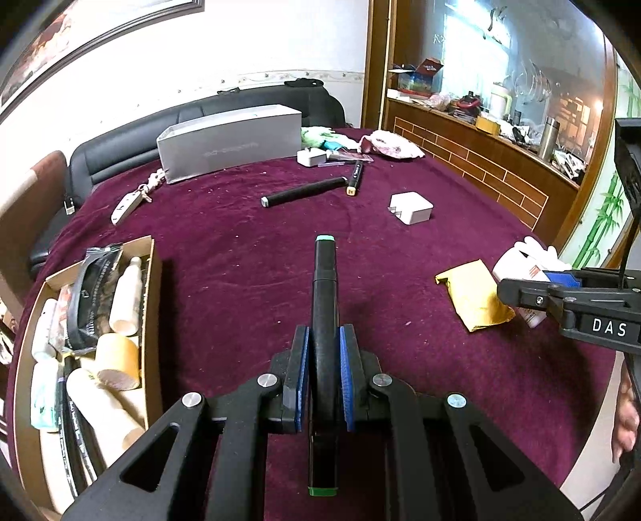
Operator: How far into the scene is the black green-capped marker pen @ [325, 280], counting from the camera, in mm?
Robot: 131
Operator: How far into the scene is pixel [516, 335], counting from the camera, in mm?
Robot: 191
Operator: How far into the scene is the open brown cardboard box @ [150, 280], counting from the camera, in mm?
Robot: 187
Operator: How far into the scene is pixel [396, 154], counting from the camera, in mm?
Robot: 482
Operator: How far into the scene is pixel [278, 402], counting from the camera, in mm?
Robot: 70
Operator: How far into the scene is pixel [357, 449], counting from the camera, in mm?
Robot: 132
